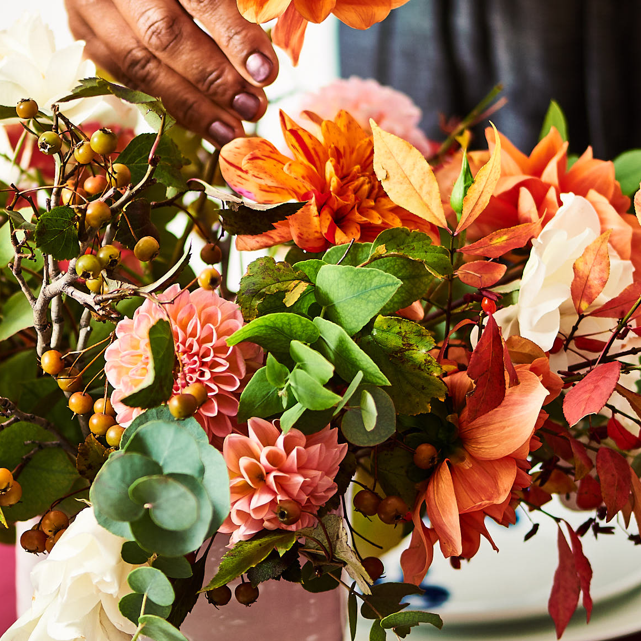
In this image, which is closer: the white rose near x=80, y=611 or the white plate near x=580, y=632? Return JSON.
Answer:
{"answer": "white rose"}
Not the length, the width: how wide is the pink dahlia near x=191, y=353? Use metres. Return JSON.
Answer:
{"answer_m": 0.063}
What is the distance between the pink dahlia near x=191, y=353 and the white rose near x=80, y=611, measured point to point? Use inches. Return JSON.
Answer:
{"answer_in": 4.9}
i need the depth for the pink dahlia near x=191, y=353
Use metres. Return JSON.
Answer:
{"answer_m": 0.674}
